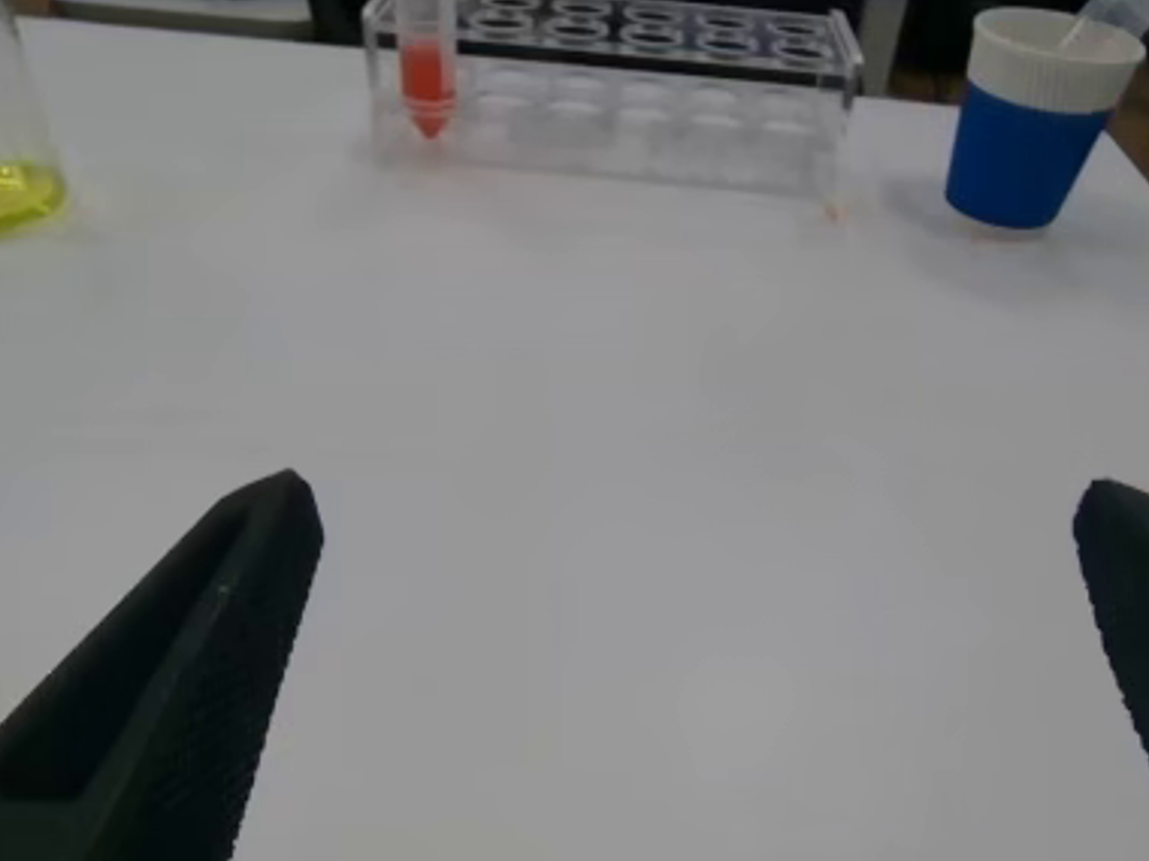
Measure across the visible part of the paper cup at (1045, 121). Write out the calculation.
Actual size ≈ 6.4 cm
Opposite edges: (963, 107), (1100, 131)
Size in pixels = √((1100 − 963)² + (131 − 107)²) = 139 px
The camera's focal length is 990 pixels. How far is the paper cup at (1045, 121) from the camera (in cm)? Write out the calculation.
Distance = focal length × actual size ÷ size in pixels = 990 × 6.4 ÷ 139 = 45.6 cm
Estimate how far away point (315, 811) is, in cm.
24.3
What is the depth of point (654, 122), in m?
0.505
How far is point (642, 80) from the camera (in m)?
0.534
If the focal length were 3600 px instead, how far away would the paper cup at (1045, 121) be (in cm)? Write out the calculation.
Distance = focal length × actual size ÷ size in pixels = 3600 × 6.4 ÷ 139 = 165.8 cm
